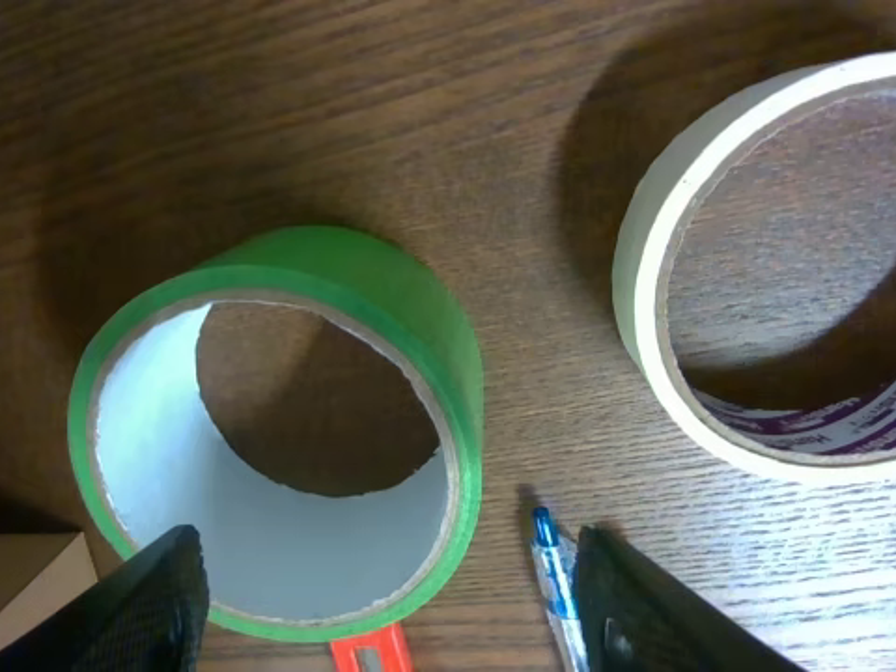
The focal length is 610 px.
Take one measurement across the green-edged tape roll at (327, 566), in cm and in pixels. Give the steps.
Actual size ≈ 8.7 cm
Edge pixels: (70, 434), (480, 434)
Size in pixels = 480 − 70 = 410 px
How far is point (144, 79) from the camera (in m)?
0.153
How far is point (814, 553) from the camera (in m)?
0.170
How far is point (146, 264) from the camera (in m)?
0.169
